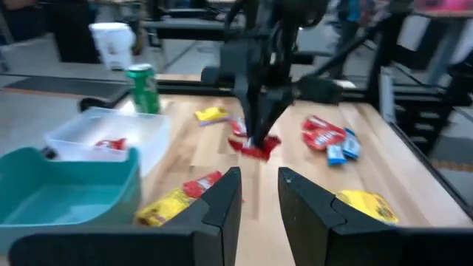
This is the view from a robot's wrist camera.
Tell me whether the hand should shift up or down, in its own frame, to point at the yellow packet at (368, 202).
Down
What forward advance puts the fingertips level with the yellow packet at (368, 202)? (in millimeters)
211 mm
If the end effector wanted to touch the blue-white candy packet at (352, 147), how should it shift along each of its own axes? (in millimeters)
Right: 218 mm, down: 132 mm and forward: 350 mm
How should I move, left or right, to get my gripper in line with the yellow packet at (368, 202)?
Right
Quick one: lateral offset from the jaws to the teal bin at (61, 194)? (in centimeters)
Left: 29.7 cm
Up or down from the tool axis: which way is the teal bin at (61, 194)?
Down
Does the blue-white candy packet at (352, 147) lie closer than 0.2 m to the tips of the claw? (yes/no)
No
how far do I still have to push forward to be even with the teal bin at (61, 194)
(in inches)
9.0 in
